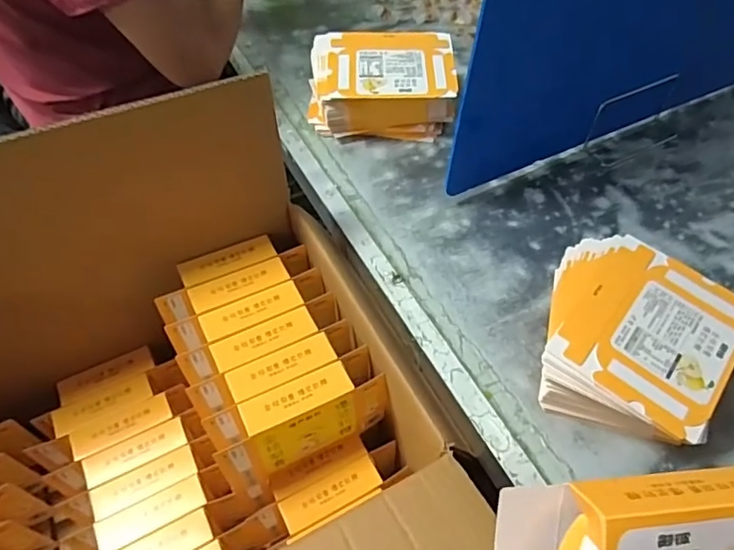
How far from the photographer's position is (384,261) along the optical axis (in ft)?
2.063

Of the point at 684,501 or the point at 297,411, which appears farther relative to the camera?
the point at 297,411

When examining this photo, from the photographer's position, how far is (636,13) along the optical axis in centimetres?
86.7

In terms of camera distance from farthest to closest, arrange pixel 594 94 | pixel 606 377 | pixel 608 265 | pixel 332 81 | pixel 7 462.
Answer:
pixel 594 94 → pixel 332 81 → pixel 7 462 → pixel 608 265 → pixel 606 377

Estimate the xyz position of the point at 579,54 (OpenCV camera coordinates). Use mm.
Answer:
(379, -393, 954)

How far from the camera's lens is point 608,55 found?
3.041 ft

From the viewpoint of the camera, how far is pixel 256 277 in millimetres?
614

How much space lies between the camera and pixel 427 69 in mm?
729

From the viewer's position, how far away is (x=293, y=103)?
2.681ft

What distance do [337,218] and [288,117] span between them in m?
0.212

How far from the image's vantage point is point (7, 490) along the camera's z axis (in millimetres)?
603

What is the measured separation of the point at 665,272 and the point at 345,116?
1.437 ft

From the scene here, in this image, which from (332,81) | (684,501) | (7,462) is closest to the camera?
(684,501)

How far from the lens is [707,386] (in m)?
0.451

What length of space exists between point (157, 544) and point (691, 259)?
657 millimetres

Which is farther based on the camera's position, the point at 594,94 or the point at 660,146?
the point at 594,94

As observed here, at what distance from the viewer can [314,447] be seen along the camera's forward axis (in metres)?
0.572

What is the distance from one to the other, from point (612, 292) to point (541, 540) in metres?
0.291

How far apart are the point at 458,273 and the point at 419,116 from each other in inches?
9.79

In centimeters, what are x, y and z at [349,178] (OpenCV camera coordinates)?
(-2.2, -12.6, 71.5)

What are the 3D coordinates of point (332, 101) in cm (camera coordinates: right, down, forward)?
(-4.4, -22.5, 71.7)

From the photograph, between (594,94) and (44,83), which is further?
(594,94)

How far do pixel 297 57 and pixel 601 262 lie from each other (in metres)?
0.612
